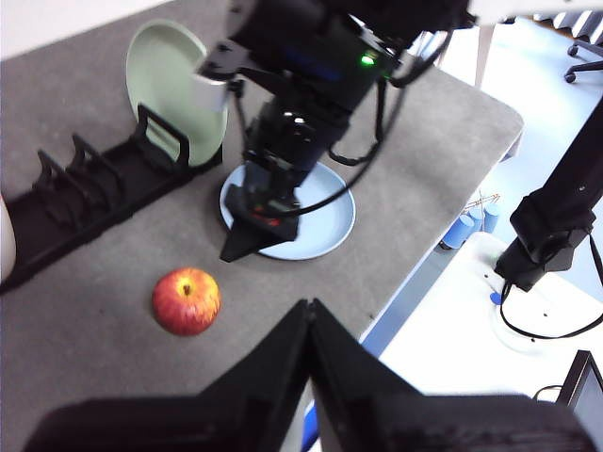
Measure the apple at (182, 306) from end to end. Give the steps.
True size ≈ 7.9 cm
Opposite edges: (170, 332), (201, 270)
Apparent size = sqrt((201 - 170)^2 + (332 - 270)^2) = 69 px
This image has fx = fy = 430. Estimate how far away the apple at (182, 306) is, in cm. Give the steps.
Distance = focal length * true size / apparent size = 430 * 7.9 / 69 = 49.2 cm
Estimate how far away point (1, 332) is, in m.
0.477
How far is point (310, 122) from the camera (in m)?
0.338
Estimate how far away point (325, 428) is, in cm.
9.7
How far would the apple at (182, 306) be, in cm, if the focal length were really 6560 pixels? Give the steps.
Distance = focal length * true size / apparent size = 6560 * 7.9 / 69 = 751.1 cm
